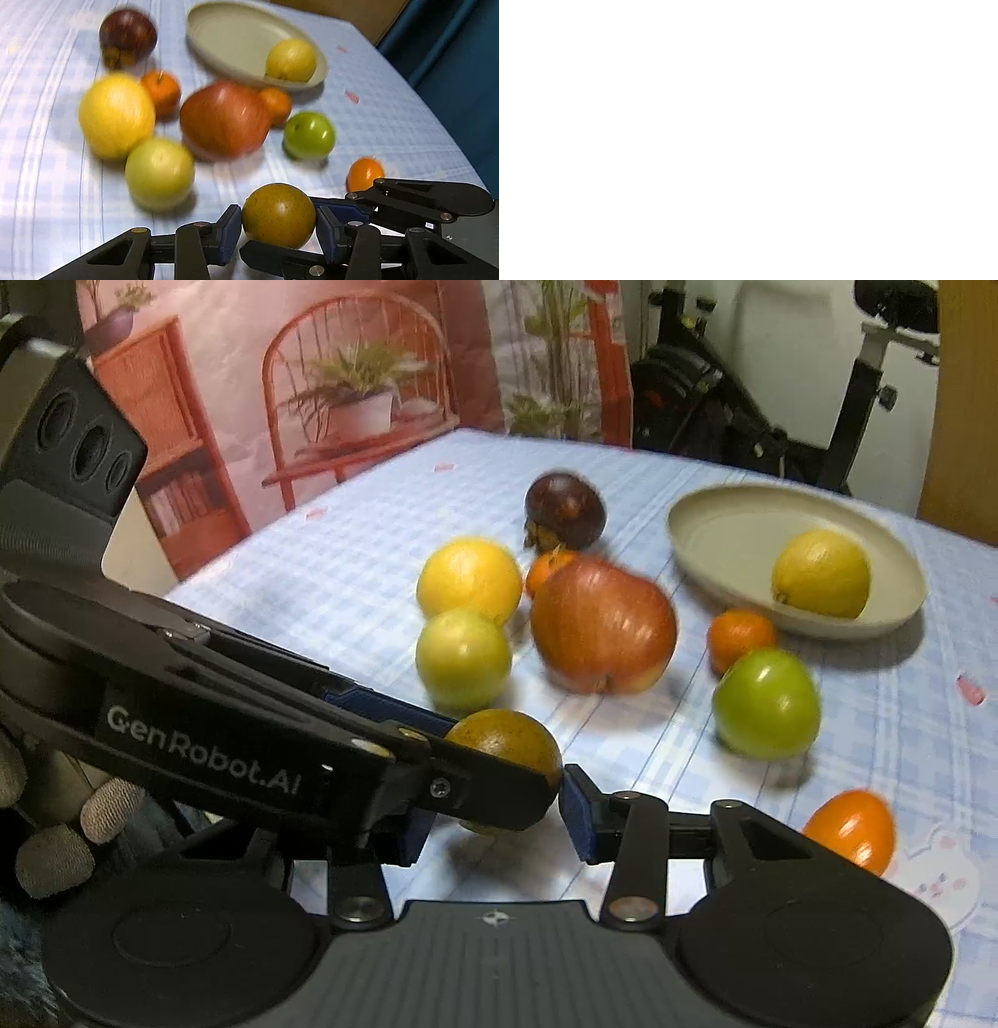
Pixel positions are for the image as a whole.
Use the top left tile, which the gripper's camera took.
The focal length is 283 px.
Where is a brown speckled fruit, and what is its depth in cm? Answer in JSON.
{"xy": [278, 216], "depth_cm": 13.6}
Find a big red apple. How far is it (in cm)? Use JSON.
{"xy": [226, 120], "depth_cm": 18.6}
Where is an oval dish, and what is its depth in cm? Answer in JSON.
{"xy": [222, 41], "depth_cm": 32.9}
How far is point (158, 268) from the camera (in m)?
0.146
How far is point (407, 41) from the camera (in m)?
0.675
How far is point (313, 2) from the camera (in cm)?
66.0
